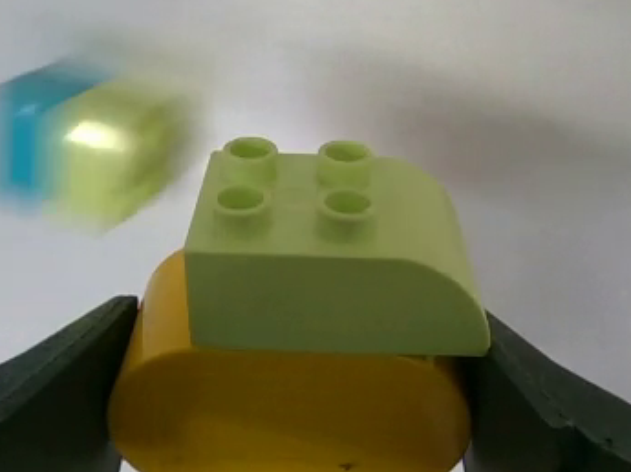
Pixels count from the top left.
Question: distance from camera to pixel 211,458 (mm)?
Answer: 121mm

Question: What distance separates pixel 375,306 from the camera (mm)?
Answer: 107mm

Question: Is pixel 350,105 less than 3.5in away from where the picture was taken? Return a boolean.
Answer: False

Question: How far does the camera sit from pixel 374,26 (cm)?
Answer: 17.7cm

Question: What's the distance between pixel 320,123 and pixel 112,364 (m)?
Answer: 0.091m

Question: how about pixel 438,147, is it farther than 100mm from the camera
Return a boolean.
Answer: True

